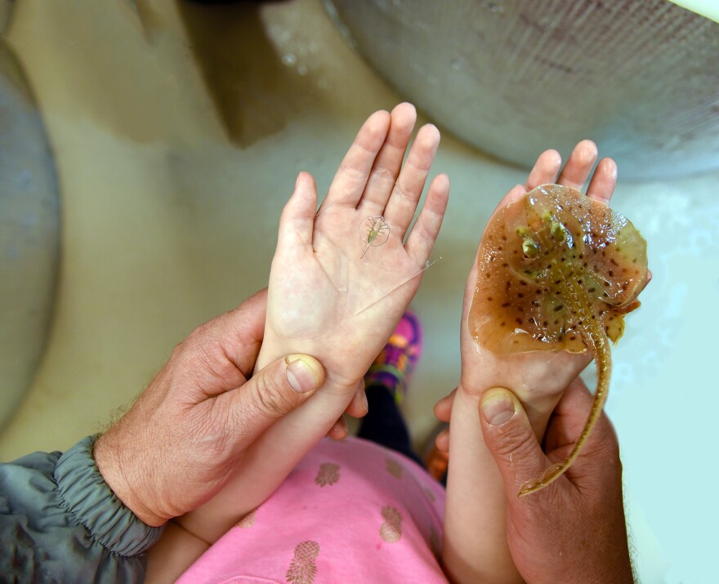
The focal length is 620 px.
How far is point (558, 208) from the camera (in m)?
0.379
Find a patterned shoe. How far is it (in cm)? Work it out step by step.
Location: (398, 358)
Endpoints: (385, 386), (416, 315)
Size in pixels = √((416 - 385)² + (386 - 315)²) = 77 px
Physical size ≈ 9.0 cm
Distance from the camera = focal length · physical size / size in pixels = 620 · 9.0 / 77 = 72.5 cm
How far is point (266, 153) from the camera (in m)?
0.693
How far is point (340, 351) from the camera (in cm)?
41.8
